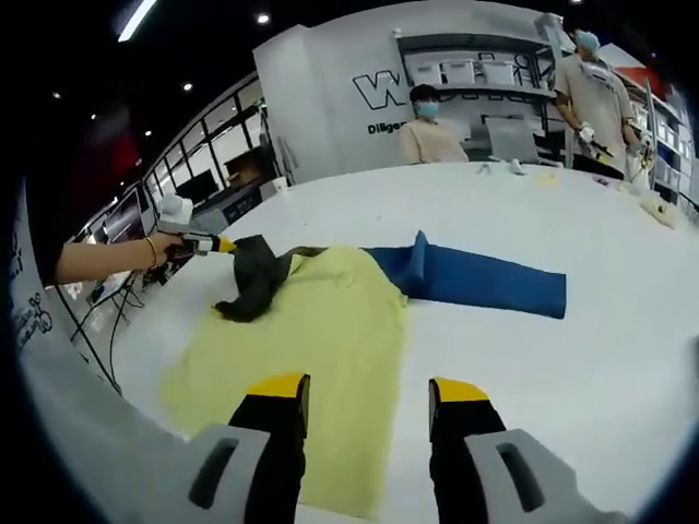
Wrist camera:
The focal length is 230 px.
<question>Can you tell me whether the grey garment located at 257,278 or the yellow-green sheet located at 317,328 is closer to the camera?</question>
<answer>The yellow-green sheet</answer>
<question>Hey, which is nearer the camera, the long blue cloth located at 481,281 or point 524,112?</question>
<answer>The long blue cloth located at 481,281</answer>
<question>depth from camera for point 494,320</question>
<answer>Approx. 23 cm</answer>
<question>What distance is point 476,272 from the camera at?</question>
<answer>Approx. 30 cm</answer>
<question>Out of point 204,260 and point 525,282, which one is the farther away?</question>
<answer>Point 204,260</answer>
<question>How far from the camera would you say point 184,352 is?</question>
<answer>Approx. 30 cm</answer>
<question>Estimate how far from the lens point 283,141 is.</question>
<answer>Approx. 233 cm</answer>
